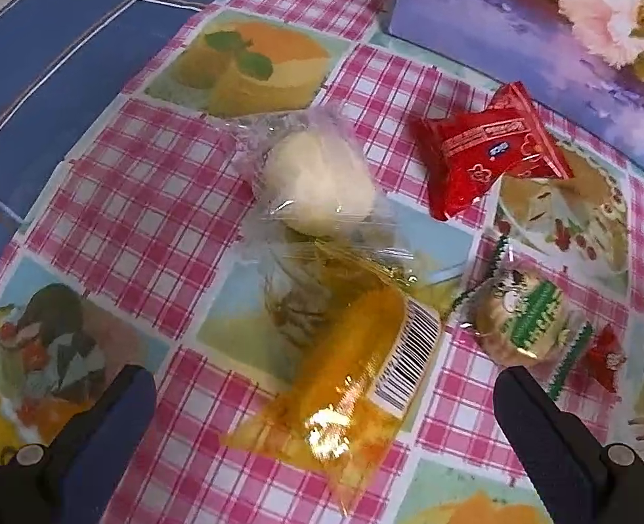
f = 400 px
1. Which of the two, point <462, 237> or point <164, 452>, is further from the camera?
A) point <462, 237>
B) point <164, 452>
A) point <462, 237>
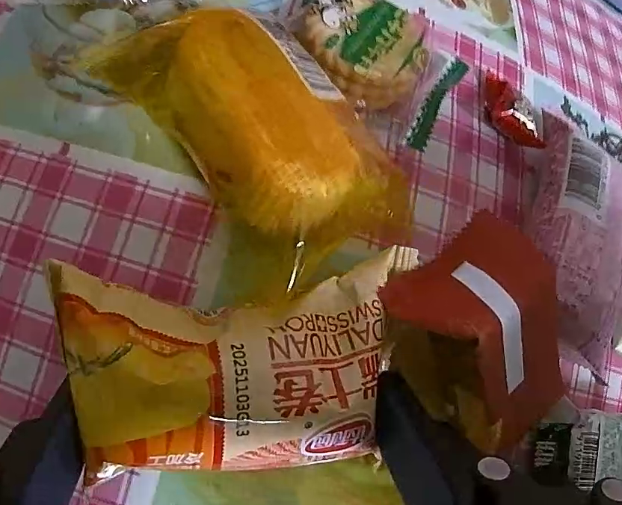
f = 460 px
2. Which of the two, point <271, 249> or point <493, 462>, is further from the camera?
A) point <493, 462>
B) point <271, 249>
B) point <271, 249>
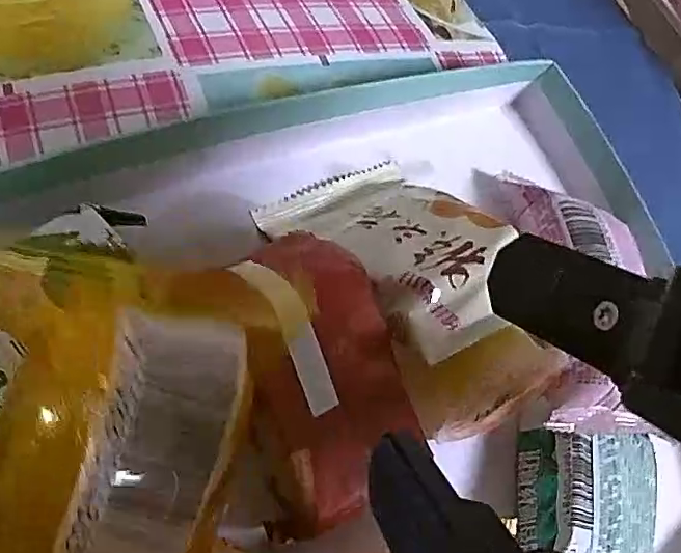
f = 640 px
3. Which of the two, point <278, 421> or point <618, 165>, is further from the camera?
A) point <618, 165>
B) point <278, 421>
A) point <618, 165>
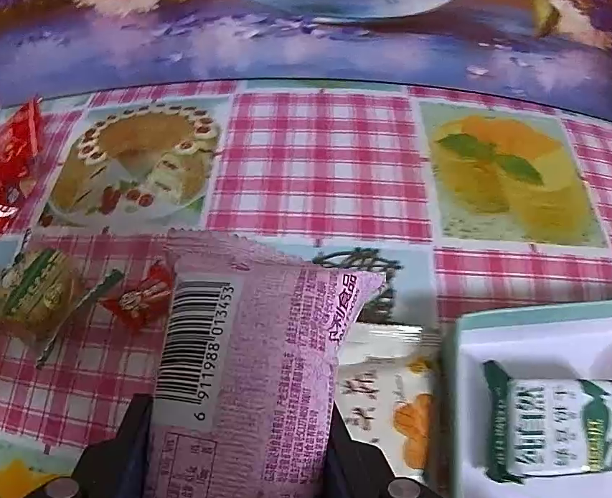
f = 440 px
4. Which of the two, point <539, 346> or point <29, 52>, is further from the camera?
A) point <29, 52>
B) point <539, 346>
A) point <29, 52>
